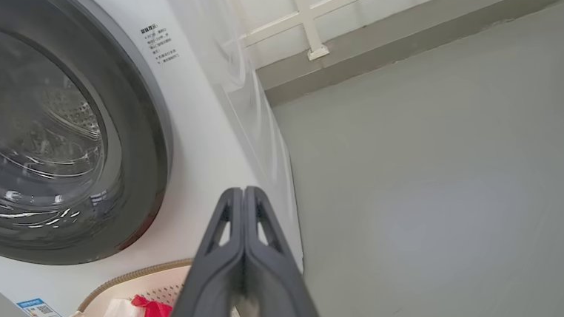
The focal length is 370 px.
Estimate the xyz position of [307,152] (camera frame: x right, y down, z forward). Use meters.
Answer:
(0.057, -0.017, 0.933)

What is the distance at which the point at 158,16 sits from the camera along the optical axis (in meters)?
0.376

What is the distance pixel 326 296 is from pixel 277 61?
2.853 feet

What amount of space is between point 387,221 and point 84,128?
0.520 meters

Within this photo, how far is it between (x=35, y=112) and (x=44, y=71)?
0.084m

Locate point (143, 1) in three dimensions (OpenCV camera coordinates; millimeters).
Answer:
(-150, -170, 366)

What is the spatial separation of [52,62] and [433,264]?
1.908 ft

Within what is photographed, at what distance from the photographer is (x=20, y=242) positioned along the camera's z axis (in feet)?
1.683

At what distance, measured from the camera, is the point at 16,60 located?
0.406 m

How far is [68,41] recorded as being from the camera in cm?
34.4

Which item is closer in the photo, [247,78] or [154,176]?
[154,176]

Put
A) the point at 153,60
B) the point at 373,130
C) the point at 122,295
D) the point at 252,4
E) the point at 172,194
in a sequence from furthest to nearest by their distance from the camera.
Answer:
the point at 252,4 → the point at 373,130 → the point at 122,295 → the point at 172,194 → the point at 153,60

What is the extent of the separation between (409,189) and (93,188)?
549 mm

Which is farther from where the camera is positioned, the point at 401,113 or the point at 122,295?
the point at 401,113

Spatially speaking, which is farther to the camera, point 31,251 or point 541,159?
point 541,159

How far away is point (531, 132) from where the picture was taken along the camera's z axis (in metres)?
0.720

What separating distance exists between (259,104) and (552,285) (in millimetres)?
500

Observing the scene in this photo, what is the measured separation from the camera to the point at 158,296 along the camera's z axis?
60.0 cm

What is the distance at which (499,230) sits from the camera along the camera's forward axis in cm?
58.7

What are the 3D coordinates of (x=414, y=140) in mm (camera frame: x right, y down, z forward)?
(277, -42, 828)

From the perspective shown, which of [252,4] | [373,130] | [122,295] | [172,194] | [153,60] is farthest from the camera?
[252,4]

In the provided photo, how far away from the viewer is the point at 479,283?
53.2 centimetres

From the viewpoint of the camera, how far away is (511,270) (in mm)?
531
